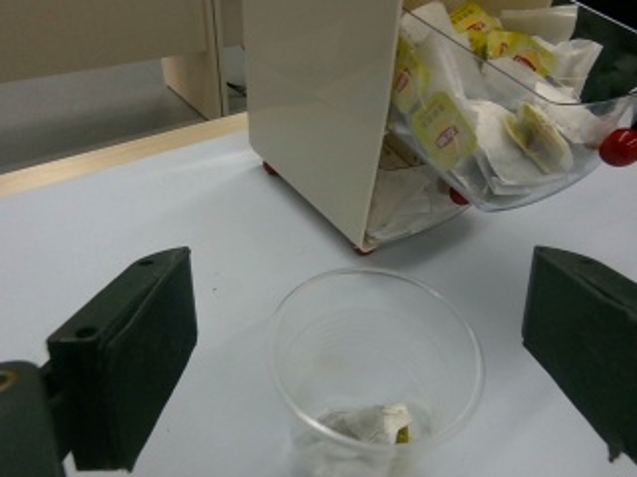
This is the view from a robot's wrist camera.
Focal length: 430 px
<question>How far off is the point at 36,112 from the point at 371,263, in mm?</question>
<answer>~2027 mm</answer>
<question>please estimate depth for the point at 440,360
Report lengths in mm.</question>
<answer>~163 mm</answer>
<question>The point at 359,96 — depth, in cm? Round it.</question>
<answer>~23 cm</answer>
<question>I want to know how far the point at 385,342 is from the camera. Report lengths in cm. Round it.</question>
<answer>~18 cm</answer>
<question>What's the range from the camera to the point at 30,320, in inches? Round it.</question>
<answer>~10 in</answer>
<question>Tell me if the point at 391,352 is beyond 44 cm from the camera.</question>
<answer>no</answer>
